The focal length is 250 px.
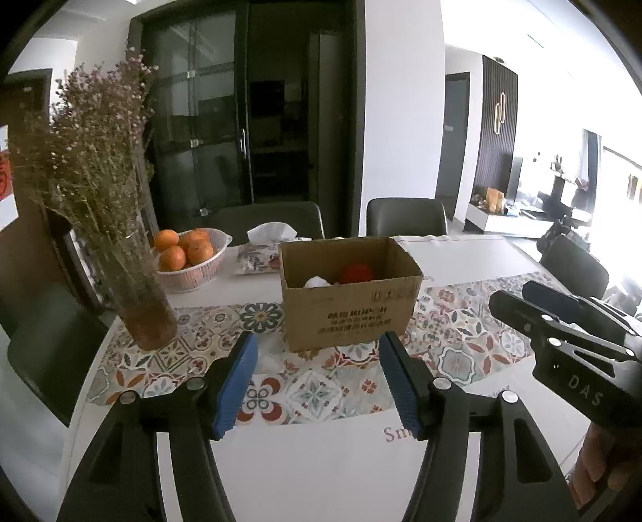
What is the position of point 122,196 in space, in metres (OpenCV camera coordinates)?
(-0.307, -0.119, 0.284)

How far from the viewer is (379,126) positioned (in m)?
1.335

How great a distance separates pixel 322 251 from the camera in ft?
1.619

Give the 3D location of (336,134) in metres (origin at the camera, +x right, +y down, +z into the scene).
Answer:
(0.129, -0.971, 1.539)

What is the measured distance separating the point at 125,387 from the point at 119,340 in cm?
14.7

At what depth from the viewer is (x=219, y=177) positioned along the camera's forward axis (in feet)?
4.892

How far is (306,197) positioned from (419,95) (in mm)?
1122

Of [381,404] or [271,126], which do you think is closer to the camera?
[381,404]

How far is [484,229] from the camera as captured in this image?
7.585 ft

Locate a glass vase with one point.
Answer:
(141, 297)

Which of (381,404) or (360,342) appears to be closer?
(381,404)

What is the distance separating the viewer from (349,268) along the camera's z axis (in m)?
0.508

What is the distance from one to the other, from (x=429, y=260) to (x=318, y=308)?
0.490 meters

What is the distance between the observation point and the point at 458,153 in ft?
8.292

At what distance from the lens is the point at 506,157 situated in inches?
86.48

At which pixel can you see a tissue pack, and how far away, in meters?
(265,249), 0.642 meters

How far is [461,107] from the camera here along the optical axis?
2.213 metres

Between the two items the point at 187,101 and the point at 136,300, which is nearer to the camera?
the point at 136,300

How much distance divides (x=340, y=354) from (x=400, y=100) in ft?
5.150
